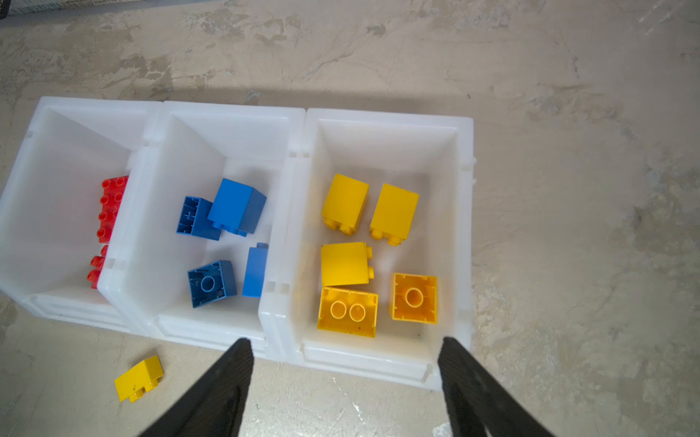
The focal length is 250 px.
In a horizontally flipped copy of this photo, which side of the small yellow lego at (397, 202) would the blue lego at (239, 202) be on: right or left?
Right

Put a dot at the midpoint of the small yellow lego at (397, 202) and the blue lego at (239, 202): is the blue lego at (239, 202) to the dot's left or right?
Left

